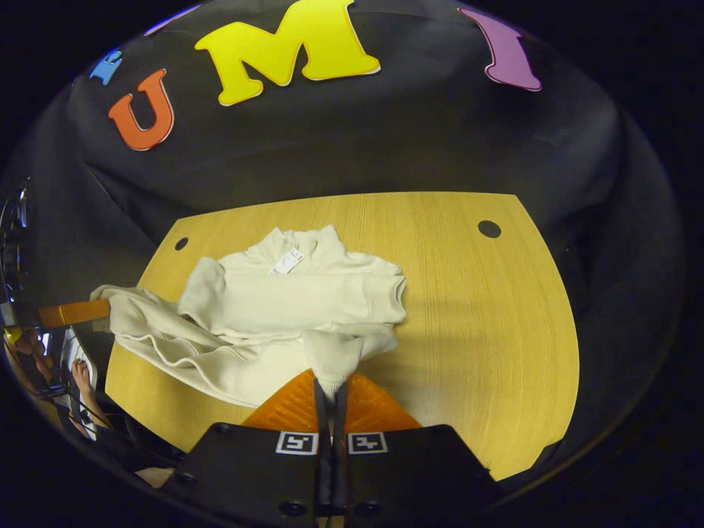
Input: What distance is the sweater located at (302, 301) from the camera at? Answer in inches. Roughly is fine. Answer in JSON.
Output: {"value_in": 16}
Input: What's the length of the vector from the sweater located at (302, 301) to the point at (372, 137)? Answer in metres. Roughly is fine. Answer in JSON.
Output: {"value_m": 0.42}
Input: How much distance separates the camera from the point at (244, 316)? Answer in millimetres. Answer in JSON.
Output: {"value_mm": 396}
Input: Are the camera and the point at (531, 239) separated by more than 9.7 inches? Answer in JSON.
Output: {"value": true}
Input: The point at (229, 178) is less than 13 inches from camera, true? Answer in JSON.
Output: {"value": false}
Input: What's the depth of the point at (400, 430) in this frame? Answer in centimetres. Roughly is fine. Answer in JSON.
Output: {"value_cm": 7}
